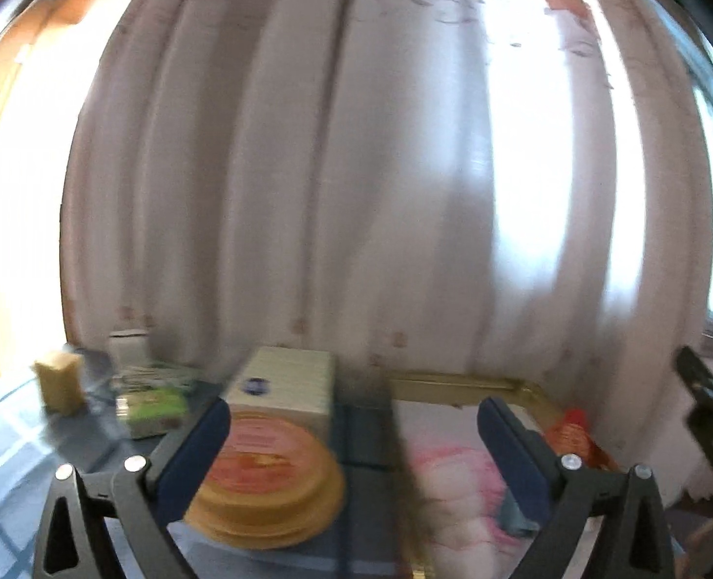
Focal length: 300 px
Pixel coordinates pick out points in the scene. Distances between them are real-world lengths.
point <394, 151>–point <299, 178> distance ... 100 mm
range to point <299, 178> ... 289 mm
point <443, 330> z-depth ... 313 mm
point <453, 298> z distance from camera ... 303 mm
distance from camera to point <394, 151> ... 278 mm
